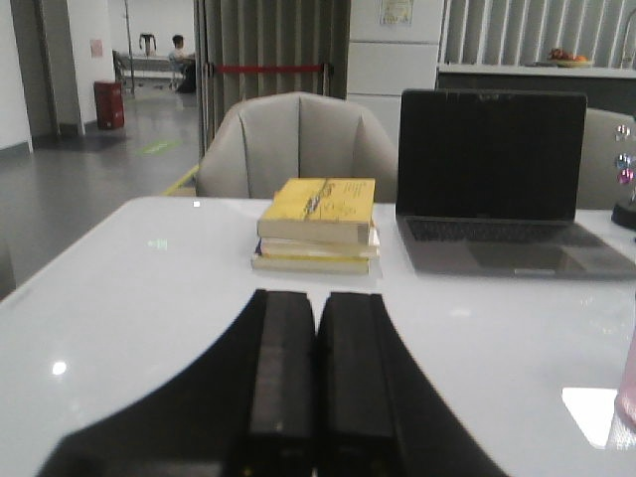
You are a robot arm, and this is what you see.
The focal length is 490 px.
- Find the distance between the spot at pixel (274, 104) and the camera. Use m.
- Roughly 1.171 m
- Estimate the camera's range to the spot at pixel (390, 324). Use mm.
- Roughly 100 mm
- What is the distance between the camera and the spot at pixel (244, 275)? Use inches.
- Roughly 24.3 in
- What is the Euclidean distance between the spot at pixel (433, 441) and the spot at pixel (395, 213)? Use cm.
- Roughly 80.8 cm
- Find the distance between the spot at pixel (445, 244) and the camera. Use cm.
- Roughly 70.6 cm
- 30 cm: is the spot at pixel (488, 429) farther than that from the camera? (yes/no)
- Yes
